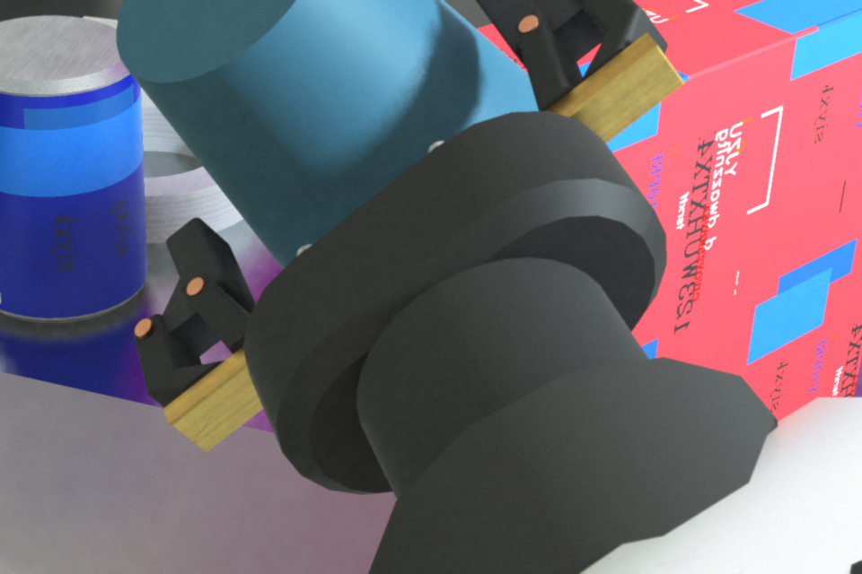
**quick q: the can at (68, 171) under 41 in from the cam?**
Yep

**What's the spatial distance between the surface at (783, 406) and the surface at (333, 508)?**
6.7 in

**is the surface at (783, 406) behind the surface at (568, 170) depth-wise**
Yep

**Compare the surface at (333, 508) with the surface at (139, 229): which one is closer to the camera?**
The surface at (333, 508)

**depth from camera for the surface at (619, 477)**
11.4 in

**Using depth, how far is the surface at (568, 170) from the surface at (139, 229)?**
18.0 in

